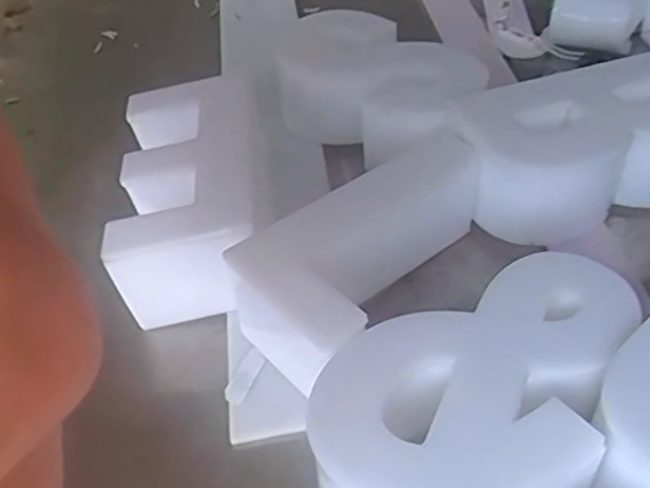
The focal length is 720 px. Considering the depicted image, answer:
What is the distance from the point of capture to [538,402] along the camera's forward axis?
0.663 feet

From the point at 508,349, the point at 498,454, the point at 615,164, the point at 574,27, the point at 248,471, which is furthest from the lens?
the point at 574,27

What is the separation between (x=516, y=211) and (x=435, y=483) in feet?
0.47

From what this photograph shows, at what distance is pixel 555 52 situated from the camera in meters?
0.41

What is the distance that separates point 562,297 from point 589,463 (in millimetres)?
57

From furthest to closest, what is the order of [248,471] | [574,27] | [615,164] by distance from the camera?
[574,27] → [615,164] → [248,471]

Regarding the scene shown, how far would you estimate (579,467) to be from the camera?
0.617 feet

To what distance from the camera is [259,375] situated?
261 millimetres

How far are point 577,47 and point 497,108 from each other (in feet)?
0.46

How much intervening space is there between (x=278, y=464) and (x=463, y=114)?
162 mm

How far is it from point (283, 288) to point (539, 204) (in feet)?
0.39

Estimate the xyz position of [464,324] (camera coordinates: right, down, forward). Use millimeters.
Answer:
(43, 25, 220)

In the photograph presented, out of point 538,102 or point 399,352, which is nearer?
point 399,352

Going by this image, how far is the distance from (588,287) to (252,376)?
0.12 meters

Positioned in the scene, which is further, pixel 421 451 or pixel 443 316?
pixel 443 316

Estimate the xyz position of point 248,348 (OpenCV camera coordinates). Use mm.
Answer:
(-29, 39, 271)

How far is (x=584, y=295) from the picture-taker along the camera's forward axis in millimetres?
226

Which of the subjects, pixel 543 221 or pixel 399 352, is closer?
pixel 399 352

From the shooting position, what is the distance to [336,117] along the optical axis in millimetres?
346

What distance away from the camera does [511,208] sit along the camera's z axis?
297 mm

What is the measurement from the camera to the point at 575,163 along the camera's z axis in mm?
271

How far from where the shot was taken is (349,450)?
194 millimetres

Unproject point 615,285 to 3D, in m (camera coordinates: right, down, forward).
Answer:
(0.094, 0.013, 0.227)
